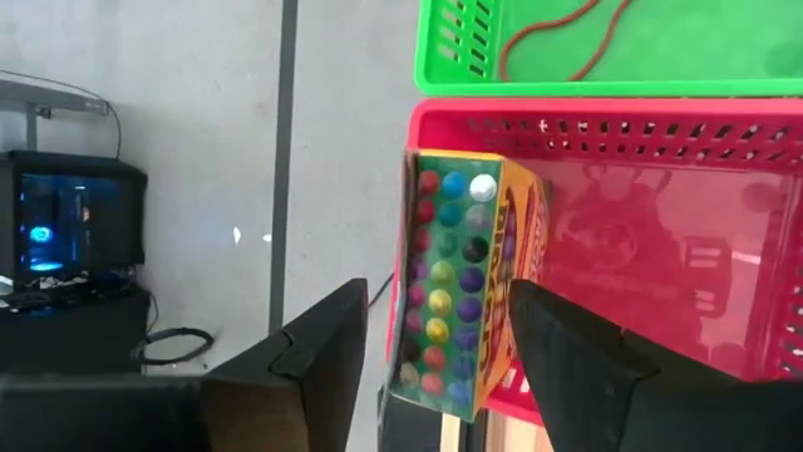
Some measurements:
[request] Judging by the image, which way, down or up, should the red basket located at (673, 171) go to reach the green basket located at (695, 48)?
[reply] Up
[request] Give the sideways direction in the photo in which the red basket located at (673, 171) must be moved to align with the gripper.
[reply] Left
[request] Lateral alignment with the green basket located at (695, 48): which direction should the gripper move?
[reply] Right
